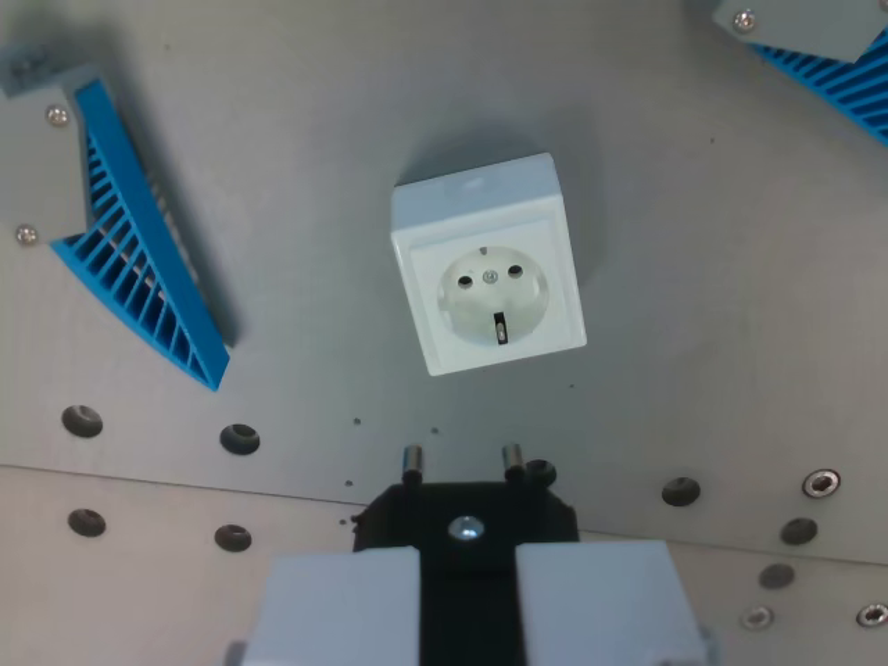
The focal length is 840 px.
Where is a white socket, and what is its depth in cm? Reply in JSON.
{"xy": [479, 235], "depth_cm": 28.7}
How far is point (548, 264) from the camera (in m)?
0.293
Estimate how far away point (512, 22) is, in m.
0.302
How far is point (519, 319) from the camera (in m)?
0.313
